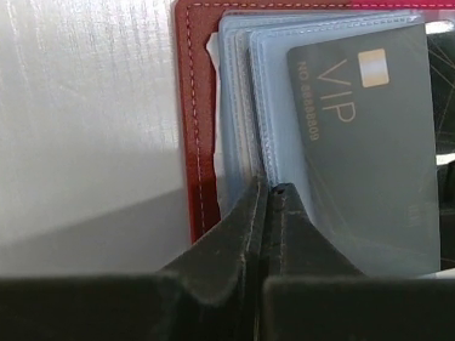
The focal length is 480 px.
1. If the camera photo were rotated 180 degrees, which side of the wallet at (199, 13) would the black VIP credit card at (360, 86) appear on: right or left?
left
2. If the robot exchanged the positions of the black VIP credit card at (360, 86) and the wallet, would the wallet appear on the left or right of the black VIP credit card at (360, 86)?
right
